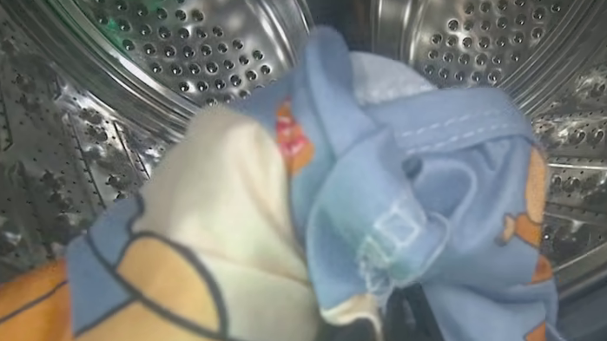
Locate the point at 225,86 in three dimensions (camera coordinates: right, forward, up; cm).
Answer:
(-6.9, 42.8, 7.7)

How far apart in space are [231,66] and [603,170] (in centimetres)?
32.6

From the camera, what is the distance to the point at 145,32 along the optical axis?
0.409 meters

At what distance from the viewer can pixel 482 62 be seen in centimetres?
39.1

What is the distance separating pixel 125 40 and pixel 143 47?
1.5cm

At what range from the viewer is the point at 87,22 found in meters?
0.407

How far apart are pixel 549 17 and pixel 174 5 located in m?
0.322

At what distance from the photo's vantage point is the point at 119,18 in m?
0.405

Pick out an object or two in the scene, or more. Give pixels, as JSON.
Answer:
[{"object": "clothes", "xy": [358, 223]}]

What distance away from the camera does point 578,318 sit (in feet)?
0.448

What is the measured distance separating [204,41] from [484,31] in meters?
0.247

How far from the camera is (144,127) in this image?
1.371 ft

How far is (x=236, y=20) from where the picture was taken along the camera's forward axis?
0.394 m

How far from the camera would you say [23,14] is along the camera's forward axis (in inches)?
15.17

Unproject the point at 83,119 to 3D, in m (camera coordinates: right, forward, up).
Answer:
(-0.170, 0.382, 0.039)
